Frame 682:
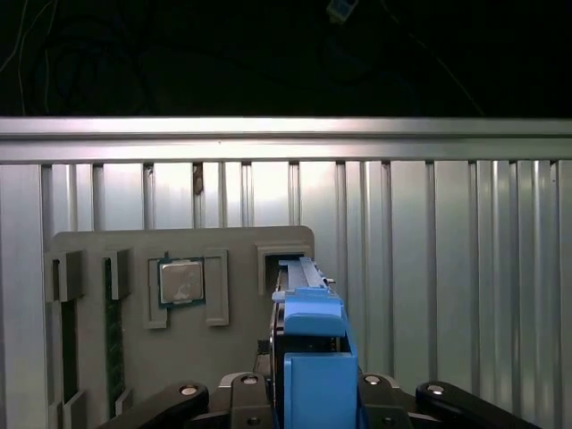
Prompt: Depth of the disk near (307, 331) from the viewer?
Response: about 4.5 in

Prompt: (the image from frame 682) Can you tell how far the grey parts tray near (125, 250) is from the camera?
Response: about 10.7 in

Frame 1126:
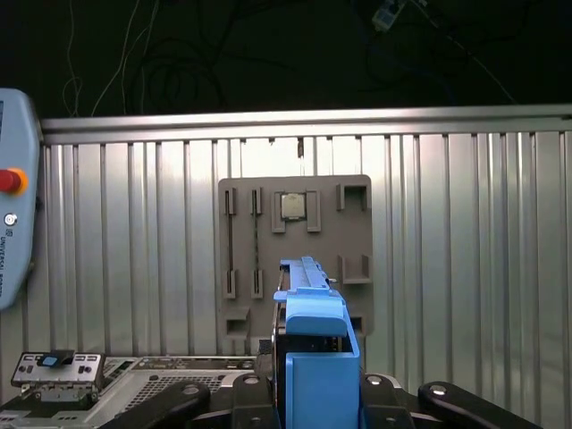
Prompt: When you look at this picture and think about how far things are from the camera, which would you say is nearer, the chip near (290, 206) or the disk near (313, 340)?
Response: the disk

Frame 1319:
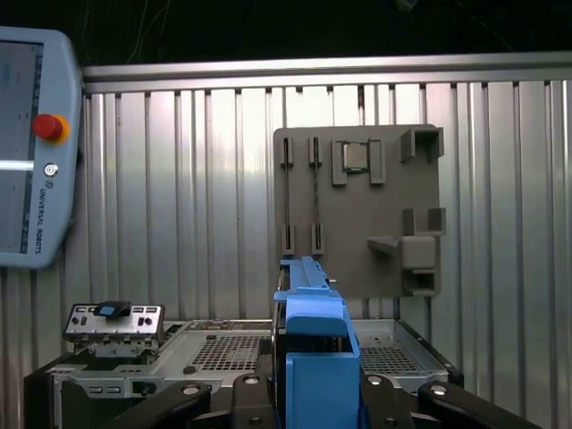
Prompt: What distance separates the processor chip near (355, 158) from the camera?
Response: about 17.3 in

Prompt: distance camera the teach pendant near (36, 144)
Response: about 16.9 in

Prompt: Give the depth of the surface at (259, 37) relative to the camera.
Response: about 51.4 in

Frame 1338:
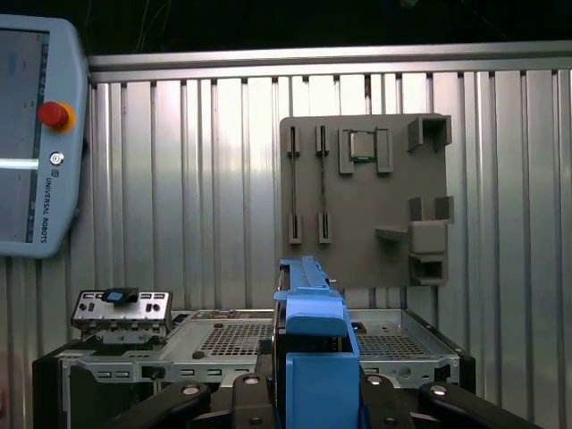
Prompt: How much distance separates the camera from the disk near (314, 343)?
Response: about 4.3 in

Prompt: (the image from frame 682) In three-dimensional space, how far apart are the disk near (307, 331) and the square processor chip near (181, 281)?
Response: about 7.2 in

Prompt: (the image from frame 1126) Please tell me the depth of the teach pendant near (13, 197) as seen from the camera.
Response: about 18.2 in

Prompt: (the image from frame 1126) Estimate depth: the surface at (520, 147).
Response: about 19.0 in

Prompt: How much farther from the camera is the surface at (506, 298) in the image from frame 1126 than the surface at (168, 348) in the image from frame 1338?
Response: 6.5 in

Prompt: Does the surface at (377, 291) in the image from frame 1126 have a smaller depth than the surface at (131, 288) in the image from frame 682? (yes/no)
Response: no

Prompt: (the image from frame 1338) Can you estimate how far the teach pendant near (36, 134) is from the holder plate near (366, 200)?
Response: about 16.4 in

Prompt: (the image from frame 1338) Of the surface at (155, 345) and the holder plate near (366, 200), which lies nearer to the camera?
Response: the surface at (155, 345)

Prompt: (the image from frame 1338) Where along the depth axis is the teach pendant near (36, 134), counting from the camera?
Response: about 17.0 in

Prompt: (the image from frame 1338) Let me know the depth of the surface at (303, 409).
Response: about 4.0 in

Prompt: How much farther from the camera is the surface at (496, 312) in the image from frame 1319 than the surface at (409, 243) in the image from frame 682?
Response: 5.6 in

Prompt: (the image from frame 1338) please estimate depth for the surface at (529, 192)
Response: about 17.6 in

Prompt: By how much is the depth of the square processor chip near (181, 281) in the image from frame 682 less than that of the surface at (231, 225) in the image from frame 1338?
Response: 7.2 in

